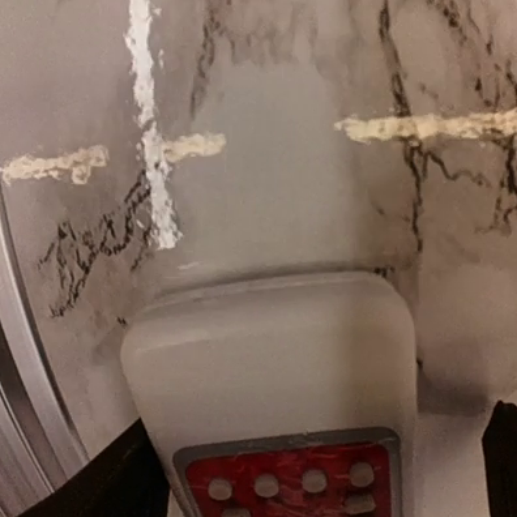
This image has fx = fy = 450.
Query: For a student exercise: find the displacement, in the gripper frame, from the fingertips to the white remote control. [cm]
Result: Left: 1 centimetre; up: 3 centimetres; back: 1 centimetre.
